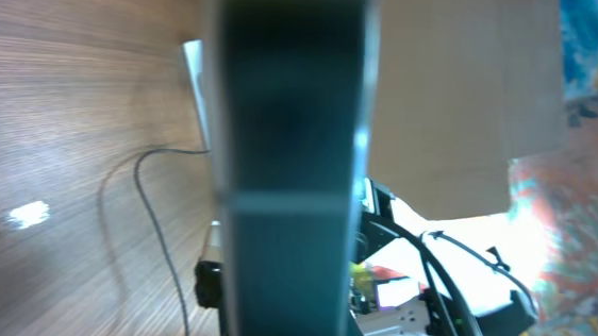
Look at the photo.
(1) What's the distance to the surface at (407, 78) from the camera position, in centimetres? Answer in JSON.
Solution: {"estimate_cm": 89.4}
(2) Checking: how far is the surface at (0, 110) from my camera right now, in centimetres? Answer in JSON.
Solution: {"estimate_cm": 27.5}
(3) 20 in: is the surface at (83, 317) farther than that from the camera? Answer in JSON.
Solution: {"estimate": false}
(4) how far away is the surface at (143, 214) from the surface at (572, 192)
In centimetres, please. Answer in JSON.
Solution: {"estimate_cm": 287.7}
